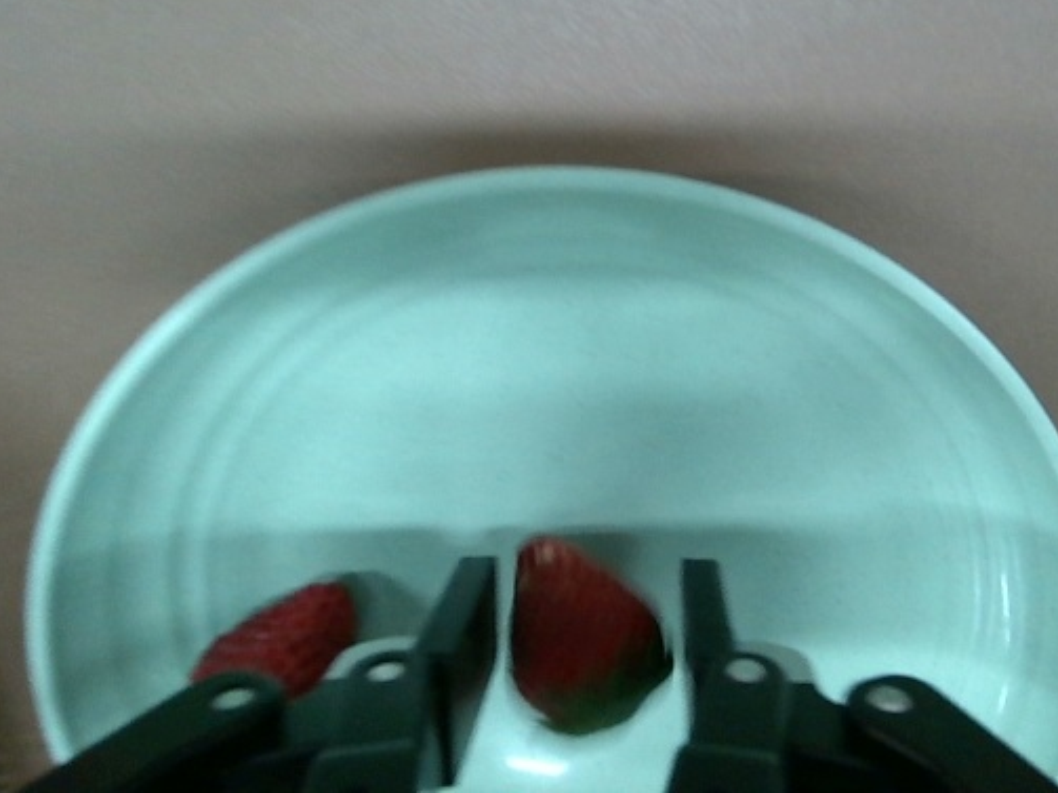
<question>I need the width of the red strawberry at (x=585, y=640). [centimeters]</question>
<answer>A grasp on the red strawberry at (x=585, y=640) requires a jaw opening of about 3.0 cm.</answer>
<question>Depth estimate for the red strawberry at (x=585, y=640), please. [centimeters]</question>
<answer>The camera is separated from the red strawberry at (x=585, y=640) by 14.5 cm.</answer>
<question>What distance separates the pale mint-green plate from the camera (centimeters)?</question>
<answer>From the look of it, the pale mint-green plate is 15.7 cm from the camera.</answer>
